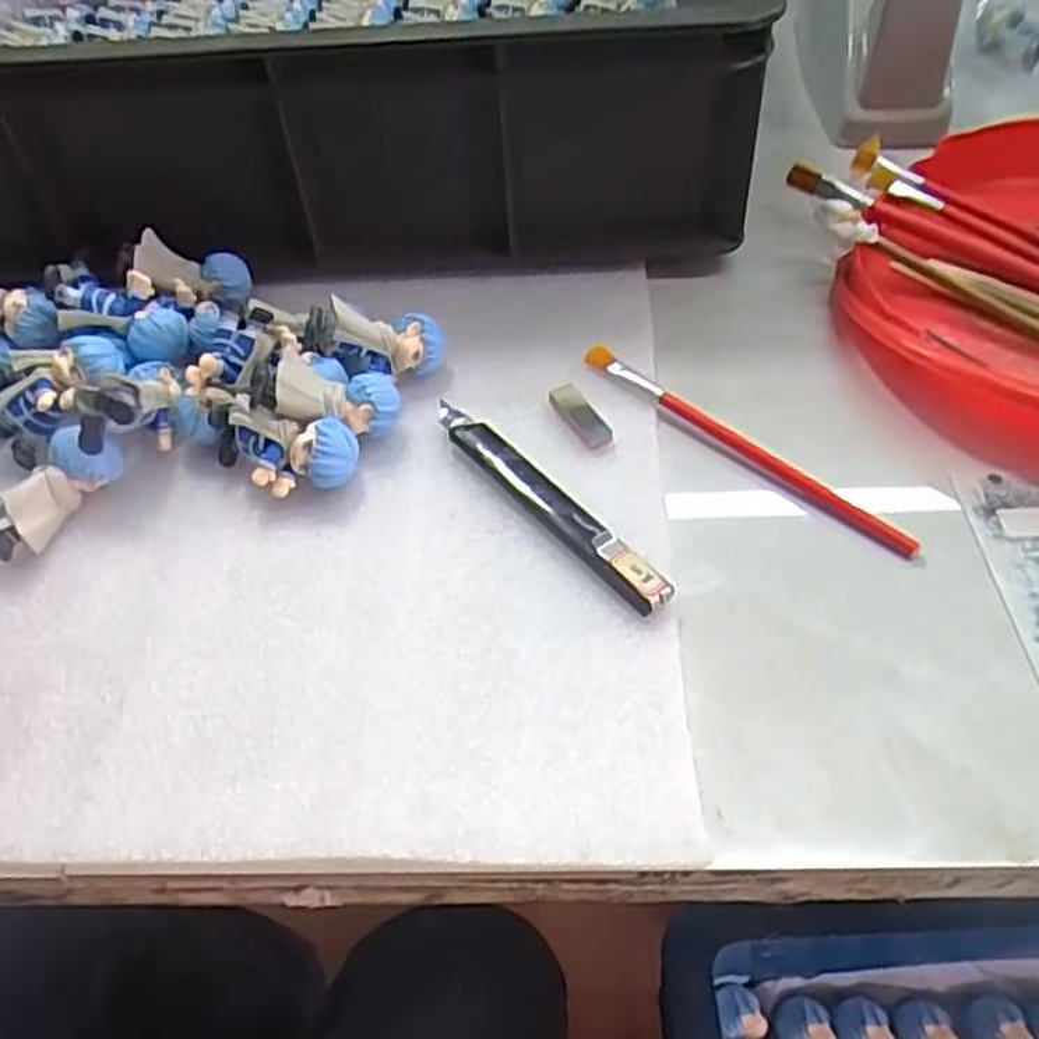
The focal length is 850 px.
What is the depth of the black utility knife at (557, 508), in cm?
34.2
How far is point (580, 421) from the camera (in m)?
0.37
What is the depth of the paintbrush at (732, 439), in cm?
36.2
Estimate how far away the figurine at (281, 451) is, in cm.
35.1
